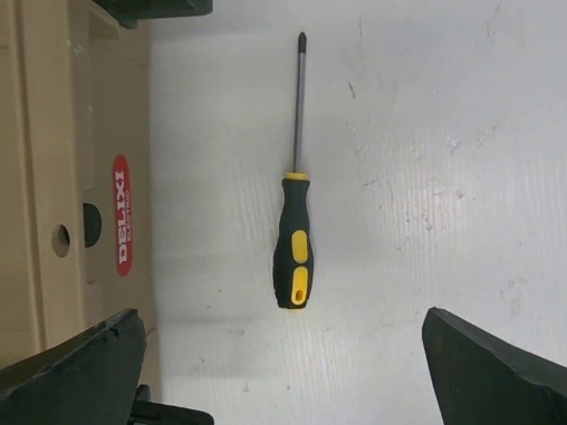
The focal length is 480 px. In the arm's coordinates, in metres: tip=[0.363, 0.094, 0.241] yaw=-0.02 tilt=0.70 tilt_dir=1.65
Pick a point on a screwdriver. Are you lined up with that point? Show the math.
Screwdriver: at (292, 269)
Spot straight below the gripper: (315, 223)
Offset right in the picture ≈ -0.014 m
Offset up in the picture ≈ -0.029 m
Picture right, in the arm's axes = (cos(yaw), sin(yaw)) = (cos(-0.02), sin(-0.02)) = (1.000, -0.020)
Picture up, in the arm's axes = (-sin(yaw), cos(yaw)) = (0.020, 1.000)
Move = offset right * picture right + offset up * picture up = -0.014 * (1.000, -0.020) + (-0.029) * (0.020, 1.000) = (-0.015, -0.029) m
Goal = tip + move = (0.363, 0.094) + (-0.015, -0.029) = (0.348, 0.065) m
Distance to move = sqrt((-0.015)^2 + (-0.029)^2) = 0.033 m
Lined up (within 0.02 m)? 0.033 >= 0.02, so no
